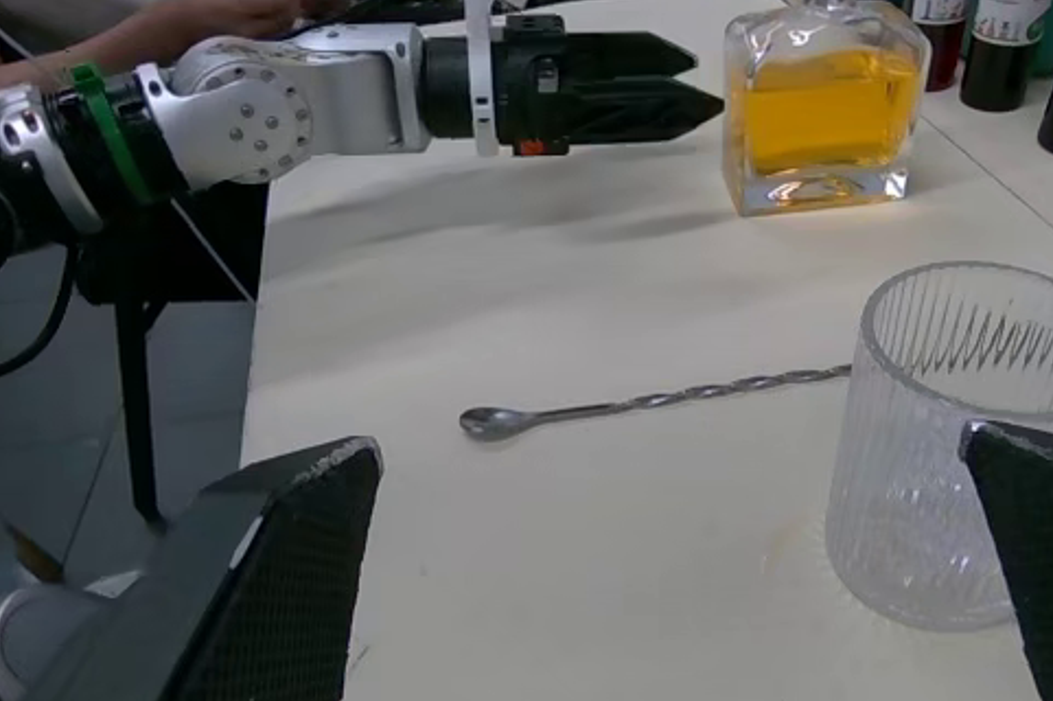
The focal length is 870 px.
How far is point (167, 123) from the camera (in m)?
0.374
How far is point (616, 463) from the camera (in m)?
0.330
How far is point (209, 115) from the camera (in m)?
0.376
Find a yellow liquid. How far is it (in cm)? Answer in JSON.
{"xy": [837, 106], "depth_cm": 41.4}
